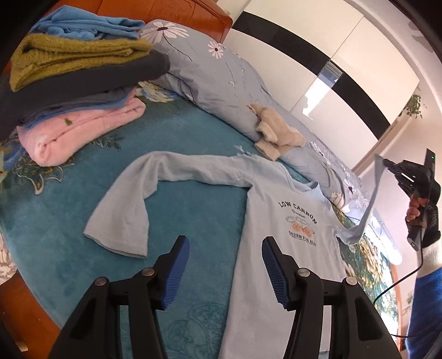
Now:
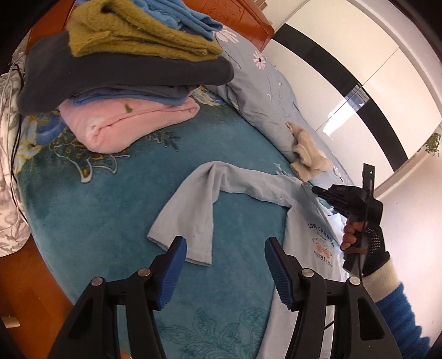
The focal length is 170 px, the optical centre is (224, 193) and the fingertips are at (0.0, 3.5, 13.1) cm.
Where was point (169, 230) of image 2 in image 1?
[104, 224]
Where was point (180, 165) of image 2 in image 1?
[121, 163]
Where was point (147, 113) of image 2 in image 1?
[88, 122]
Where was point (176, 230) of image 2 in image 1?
[110, 224]
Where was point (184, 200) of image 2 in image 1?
[118, 194]
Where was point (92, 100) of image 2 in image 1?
[38, 122]
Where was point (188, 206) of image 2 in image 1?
[121, 199]
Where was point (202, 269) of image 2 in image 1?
[138, 261]
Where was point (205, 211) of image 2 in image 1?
[135, 201]
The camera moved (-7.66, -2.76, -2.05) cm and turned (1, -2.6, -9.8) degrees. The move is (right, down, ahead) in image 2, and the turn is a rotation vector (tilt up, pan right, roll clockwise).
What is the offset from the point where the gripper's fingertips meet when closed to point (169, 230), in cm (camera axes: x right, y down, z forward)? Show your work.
Match in image 1: (104, 224)
Lens distortion: too large to triangulate
Estimated depth ≈ 18.6 cm
Right of the camera ≈ -6.3 cm
Down from the camera ≈ 4.2 cm
Offset = (right, down, depth) − fingertips = (-6.3, 4.2, 18.6) − (0.0, 3.5, 13.1) = (-6.3, 0.7, 5.5) cm
Is that point where the fingertips would close? no
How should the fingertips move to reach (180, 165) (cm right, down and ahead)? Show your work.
Match in image 1: (121, 163)
Lens distortion: too large to triangulate
Estimated depth ≈ 26.6 cm
Right of the camera ≈ -7.2 cm
Down from the camera ≈ -4.6 cm
Offset = (right, down, depth) − fingertips = (-7.2, -4.6, 26.6) − (0.0, 3.5, 13.1) = (-7.2, -8.1, 13.5) cm
Is that point where the fingertips would close? no
